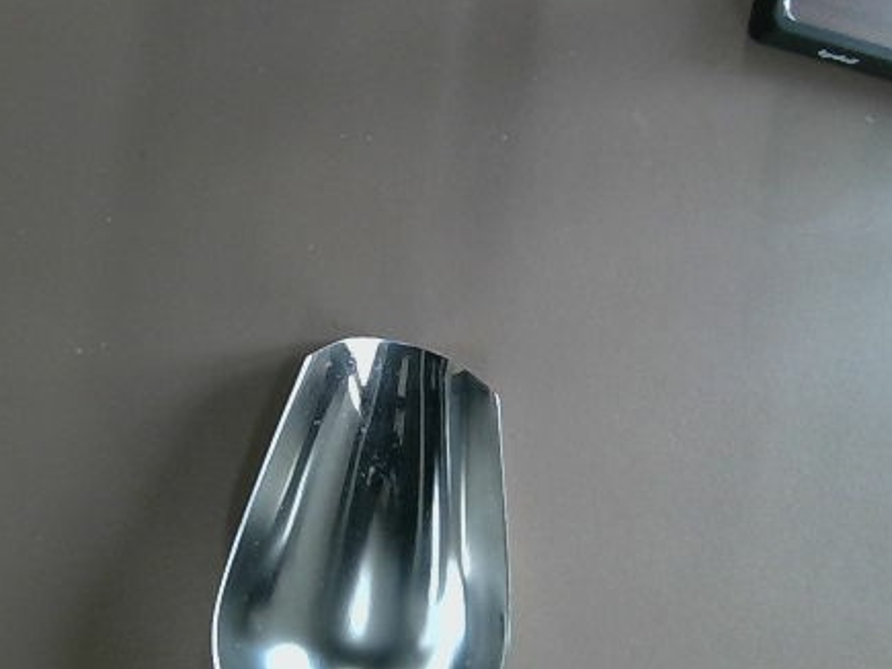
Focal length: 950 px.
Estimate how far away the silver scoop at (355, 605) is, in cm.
33.2
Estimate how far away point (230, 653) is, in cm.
31.2
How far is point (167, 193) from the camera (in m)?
0.34
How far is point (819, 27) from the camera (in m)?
0.35
